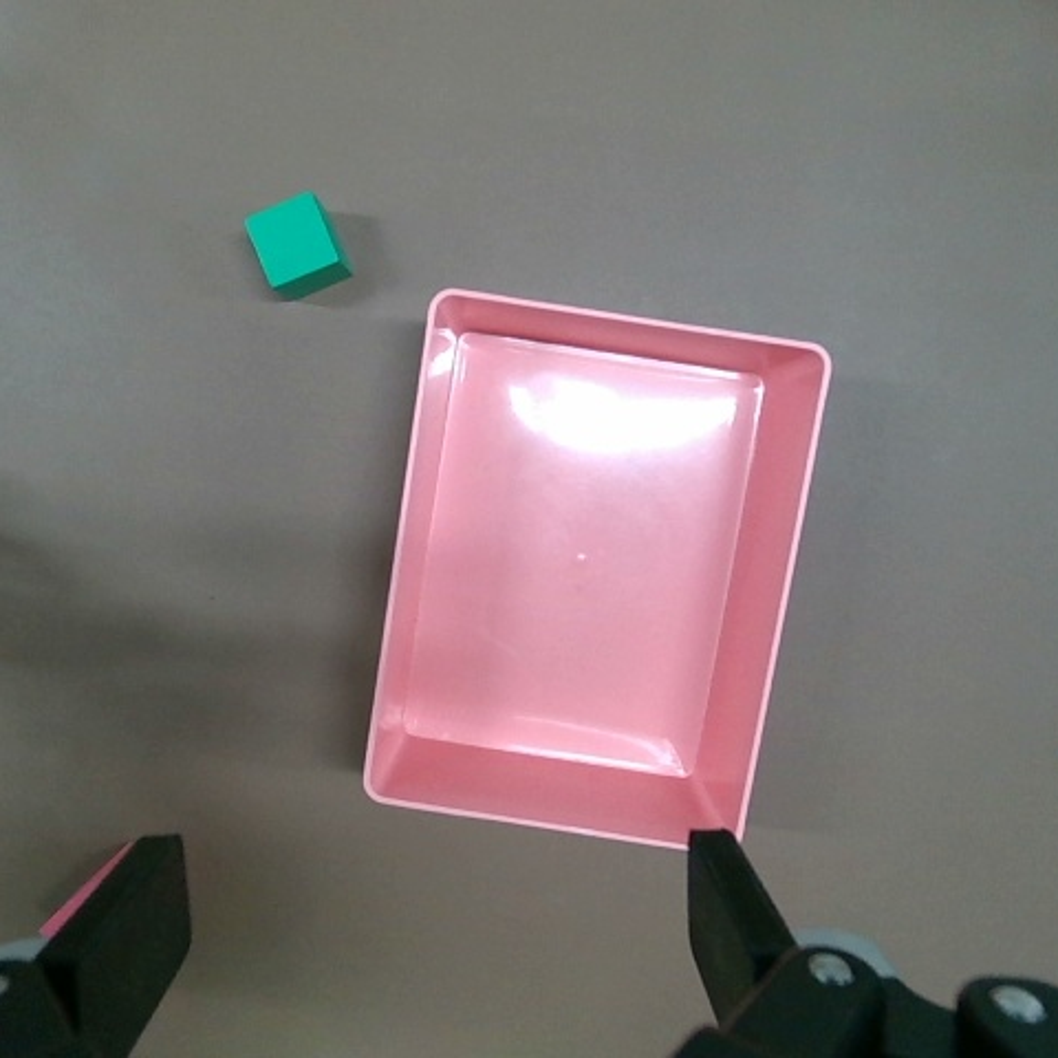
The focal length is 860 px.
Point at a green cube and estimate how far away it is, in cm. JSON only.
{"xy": [300, 252], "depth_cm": 55.6}
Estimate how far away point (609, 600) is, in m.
0.619
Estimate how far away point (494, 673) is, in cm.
62.8
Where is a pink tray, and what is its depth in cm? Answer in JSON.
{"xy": [609, 468], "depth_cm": 60.9}
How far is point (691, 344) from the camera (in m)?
0.539
